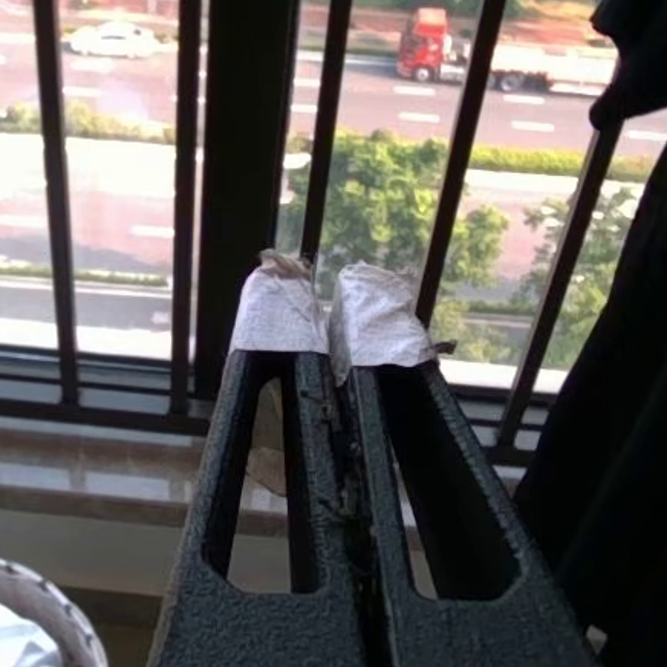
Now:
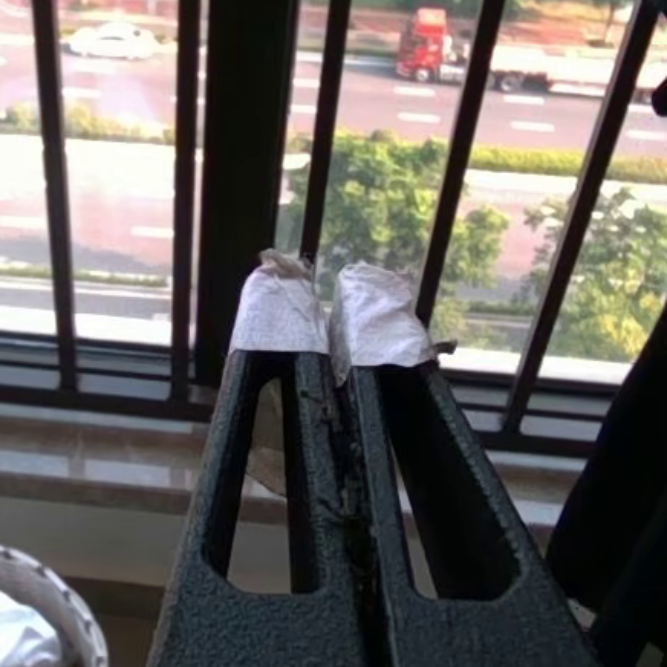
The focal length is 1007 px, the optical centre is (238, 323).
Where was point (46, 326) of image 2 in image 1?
[48, 339]
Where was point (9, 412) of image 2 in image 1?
[12, 425]
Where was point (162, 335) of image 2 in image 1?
[163, 345]
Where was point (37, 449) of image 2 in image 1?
[39, 461]
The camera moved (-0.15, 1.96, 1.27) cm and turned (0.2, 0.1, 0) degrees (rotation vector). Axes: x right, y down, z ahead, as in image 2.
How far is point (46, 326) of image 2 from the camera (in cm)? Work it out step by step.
Match in image 1: (48, 339)
Lens distortion: small
Corrected for the turn = (48, 339) rotated by (-0.2, -0.1, 0) degrees = (46, 343)
Disparity in y = 343 - 326 = 17 px
Pixels from centre = 343 - 323 = 20 px
Depth = (focal length · move down - pixels from centre · move ahead) / disparity = (1007 · 1.96 - 20 · 1.27) / 17 = (1973.72 - 25.4) / 17 = 1948.32 / 17 = 114.6 cm
